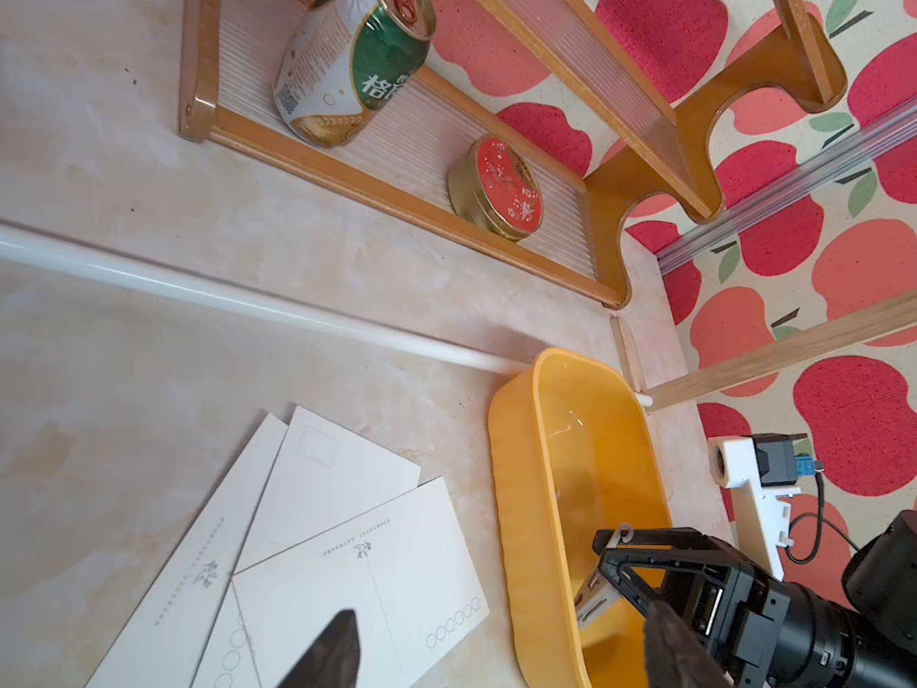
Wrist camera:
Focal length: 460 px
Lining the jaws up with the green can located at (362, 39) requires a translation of 7.7 cm to the left and 12.7 cm up.
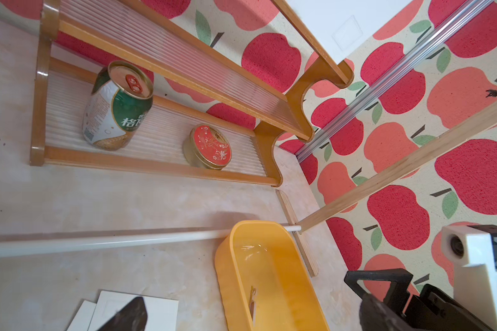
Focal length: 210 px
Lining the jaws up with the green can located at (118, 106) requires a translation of 16.1 cm to the left and 5.2 cm up.
